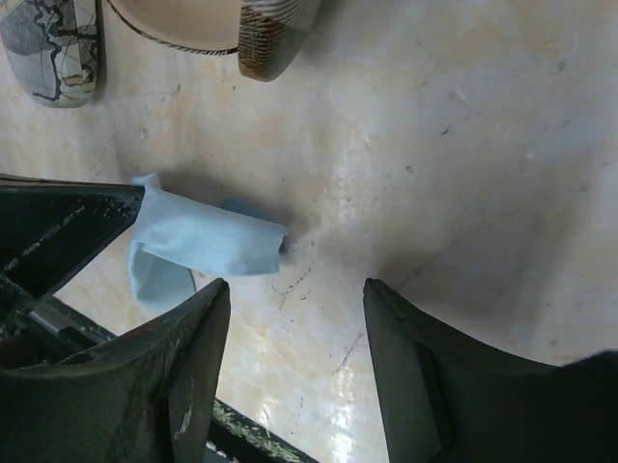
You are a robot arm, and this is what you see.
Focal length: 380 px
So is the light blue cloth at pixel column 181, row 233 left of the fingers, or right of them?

I'd say left.

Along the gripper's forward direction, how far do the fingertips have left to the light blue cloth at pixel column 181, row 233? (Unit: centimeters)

About 3.5 centimeters, forward only.

